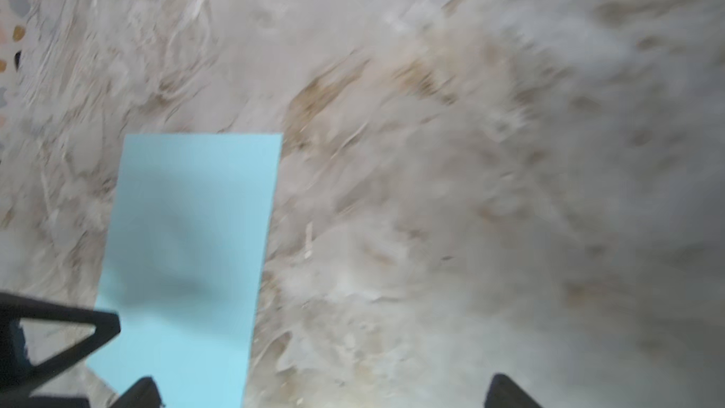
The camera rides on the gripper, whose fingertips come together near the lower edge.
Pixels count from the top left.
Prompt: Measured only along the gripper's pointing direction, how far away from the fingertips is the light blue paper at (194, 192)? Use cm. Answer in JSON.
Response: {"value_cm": 16.8}

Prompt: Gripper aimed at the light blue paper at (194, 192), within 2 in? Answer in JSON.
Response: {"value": false}

